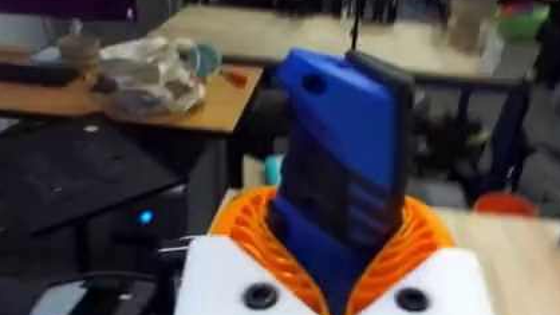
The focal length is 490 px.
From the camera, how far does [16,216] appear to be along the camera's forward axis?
0.813m

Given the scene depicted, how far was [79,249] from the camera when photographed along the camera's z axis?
1084 mm

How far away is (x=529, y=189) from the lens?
219.7 centimetres

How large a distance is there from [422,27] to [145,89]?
66.09 inches

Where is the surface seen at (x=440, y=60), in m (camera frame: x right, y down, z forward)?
(0.682, -0.412, 2.036)

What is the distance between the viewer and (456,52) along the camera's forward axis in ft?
7.042

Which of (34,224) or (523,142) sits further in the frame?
(523,142)

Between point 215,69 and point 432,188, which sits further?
point 215,69

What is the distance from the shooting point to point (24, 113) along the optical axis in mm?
1436

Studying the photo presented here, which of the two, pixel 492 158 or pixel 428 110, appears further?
pixel 428 110

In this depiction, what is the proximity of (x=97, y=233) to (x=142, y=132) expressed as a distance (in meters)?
0.552

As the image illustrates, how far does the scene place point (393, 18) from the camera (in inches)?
101.04

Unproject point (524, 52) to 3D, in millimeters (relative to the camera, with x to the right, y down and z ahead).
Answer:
(946, -406, 1822)

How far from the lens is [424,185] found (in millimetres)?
1166

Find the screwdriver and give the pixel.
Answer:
[339, 181]

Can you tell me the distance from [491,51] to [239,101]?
1.117 meters

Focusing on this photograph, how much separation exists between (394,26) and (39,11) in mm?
1607

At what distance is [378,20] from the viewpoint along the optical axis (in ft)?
8.385
